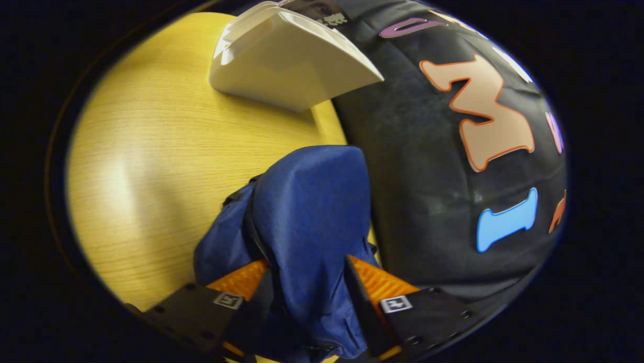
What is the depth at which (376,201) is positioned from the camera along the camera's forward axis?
1.550ft

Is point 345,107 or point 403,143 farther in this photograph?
point 345,107

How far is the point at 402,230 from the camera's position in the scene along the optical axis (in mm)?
430

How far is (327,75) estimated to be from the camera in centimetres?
22.0

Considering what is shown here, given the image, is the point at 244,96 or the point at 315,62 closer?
the point at 315,62

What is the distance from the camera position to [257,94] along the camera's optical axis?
228 mm

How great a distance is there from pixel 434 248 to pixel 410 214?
154mm

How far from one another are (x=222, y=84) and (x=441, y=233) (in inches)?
24.40

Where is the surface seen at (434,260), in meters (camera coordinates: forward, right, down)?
(0.375, 0.354, 0.276)

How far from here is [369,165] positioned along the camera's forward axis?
0.475 meters

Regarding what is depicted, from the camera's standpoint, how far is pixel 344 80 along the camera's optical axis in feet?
0.792

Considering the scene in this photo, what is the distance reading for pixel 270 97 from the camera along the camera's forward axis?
250mm

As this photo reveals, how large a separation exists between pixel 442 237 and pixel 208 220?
1.770ft

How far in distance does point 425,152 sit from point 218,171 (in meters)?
0.456

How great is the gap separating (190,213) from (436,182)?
50.1cm

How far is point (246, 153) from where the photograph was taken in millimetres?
208

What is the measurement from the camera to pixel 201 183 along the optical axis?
0.484 ft

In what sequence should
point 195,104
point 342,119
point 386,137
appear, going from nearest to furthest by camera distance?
point 195,104 < point 386,137 < point 342,119

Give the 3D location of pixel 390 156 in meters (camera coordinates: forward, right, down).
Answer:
(0.434, 0.191, -0.080)

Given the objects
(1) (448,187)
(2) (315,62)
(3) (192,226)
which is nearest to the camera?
(3) (192,226)

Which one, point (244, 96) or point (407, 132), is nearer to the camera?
point (244, 96)

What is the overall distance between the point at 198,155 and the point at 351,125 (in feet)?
1.452

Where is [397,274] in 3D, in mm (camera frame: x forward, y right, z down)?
(444, 262, 360)
